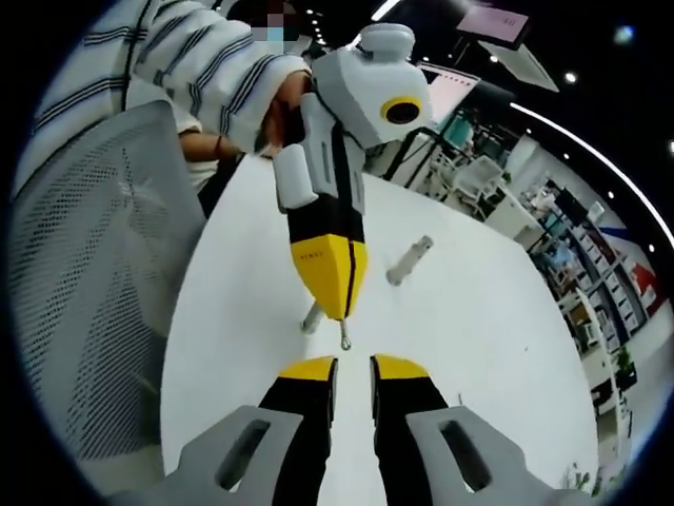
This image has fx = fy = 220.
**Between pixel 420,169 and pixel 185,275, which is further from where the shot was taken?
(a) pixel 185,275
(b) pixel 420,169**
(b)

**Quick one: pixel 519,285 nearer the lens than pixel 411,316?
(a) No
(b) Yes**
(a)

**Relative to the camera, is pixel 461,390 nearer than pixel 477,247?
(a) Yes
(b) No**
(a)

